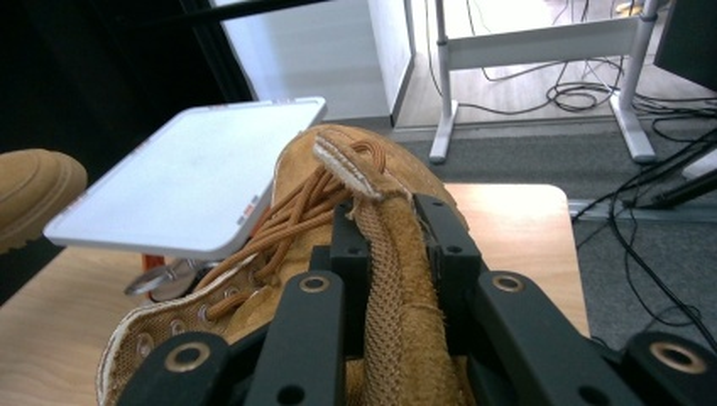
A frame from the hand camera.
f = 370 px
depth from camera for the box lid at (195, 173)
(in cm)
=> ~39.8 centimetres
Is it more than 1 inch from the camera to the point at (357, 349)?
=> Yes
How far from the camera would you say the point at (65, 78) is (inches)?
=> ~49.9 inches
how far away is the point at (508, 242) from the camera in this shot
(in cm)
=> ~44.6 centimetres
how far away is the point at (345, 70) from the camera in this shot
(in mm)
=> ~1750 millimetres
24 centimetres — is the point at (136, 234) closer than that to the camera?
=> No
